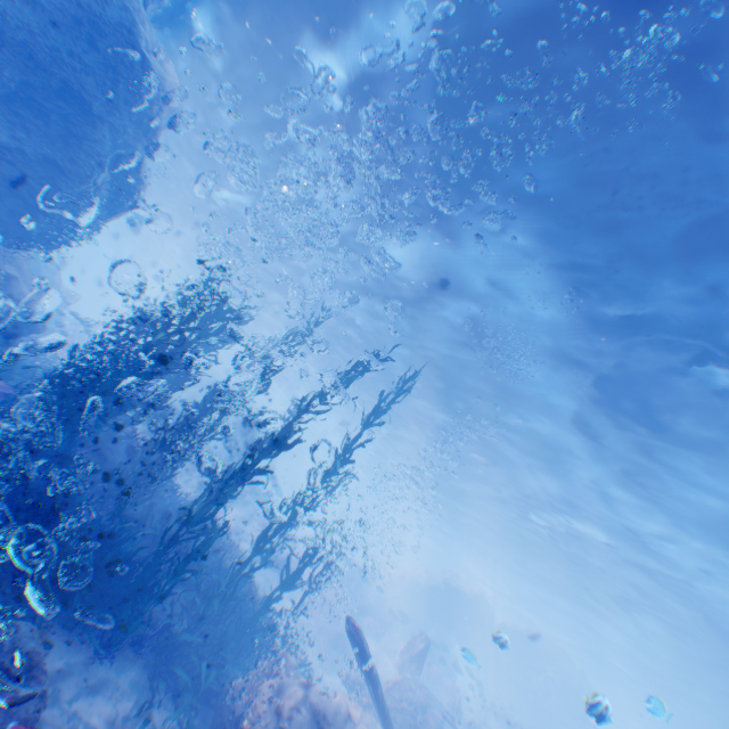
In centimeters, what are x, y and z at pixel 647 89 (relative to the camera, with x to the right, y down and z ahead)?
(515, -500, 663)

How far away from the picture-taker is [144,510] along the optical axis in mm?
10312

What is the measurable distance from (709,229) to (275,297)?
23036mm

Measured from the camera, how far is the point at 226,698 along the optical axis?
6.73 metres

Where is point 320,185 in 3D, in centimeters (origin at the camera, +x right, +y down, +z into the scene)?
(-173, -708, 1439)

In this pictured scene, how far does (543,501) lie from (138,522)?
64.3 feet

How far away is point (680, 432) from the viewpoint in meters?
11.2

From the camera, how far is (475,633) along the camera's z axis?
28844 millimetres

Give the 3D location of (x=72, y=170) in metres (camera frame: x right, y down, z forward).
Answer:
(-8.00, -5.32, 9.98)

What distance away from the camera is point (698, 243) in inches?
303

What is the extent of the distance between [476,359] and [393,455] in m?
20.2

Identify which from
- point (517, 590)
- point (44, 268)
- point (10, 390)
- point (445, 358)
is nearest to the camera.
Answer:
point (10, 390)

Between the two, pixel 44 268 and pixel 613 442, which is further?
pixel 44 268

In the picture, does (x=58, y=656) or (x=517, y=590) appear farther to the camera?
(x=517, y=590)

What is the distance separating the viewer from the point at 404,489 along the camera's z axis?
39781 mm

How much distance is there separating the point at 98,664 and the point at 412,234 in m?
13.4

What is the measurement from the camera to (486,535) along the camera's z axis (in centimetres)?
3177

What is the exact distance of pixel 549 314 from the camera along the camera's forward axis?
37.6 feet

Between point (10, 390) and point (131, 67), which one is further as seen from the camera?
point (131, 67)

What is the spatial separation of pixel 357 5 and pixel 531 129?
5296 millimetres

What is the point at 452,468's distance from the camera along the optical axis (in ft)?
85.6

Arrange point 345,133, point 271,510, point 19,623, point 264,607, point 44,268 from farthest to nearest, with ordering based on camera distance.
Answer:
point 271,510 → point 44,268 → point 345,133 → point 264,607 → point 19,623

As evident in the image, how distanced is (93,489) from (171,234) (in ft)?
92.2
